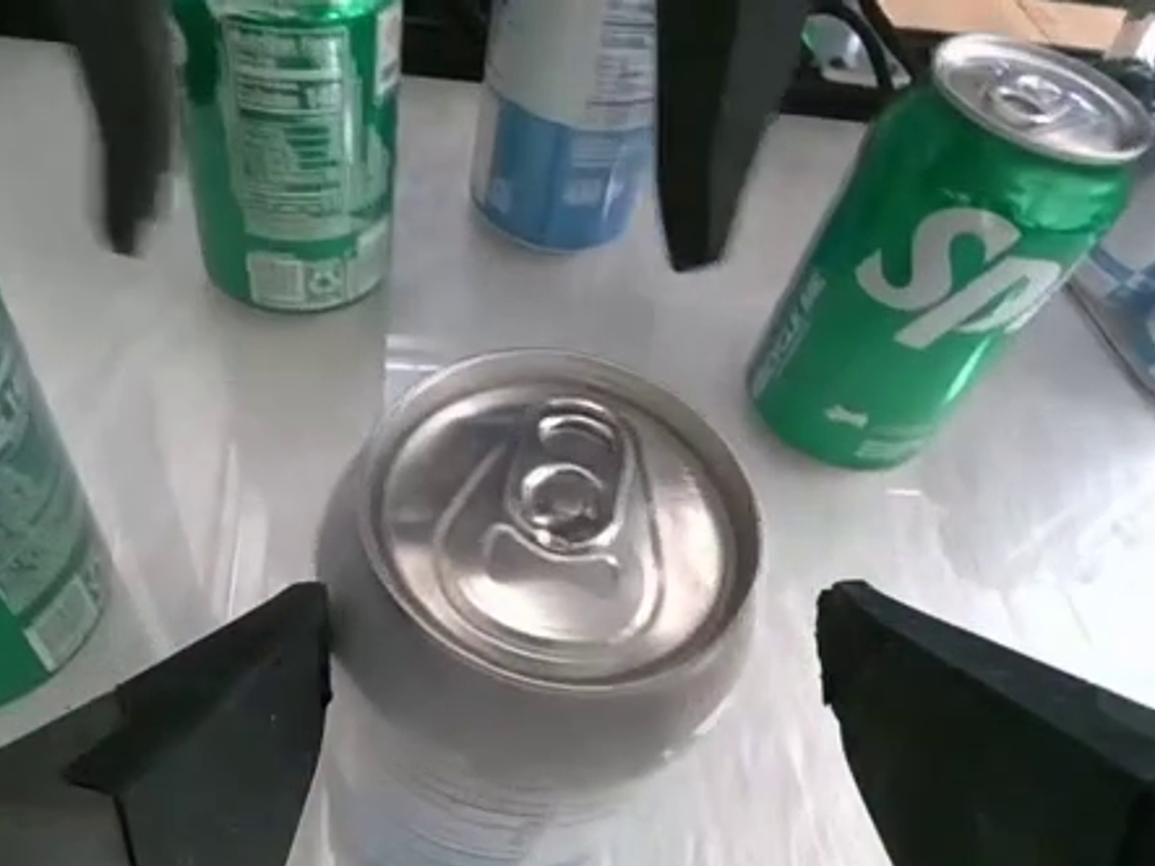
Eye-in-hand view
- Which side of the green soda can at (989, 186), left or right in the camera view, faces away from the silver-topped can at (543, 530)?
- right
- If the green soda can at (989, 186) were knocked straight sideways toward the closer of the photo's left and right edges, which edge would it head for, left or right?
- right
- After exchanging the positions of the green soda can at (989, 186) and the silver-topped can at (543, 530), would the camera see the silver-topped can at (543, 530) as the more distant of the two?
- yes
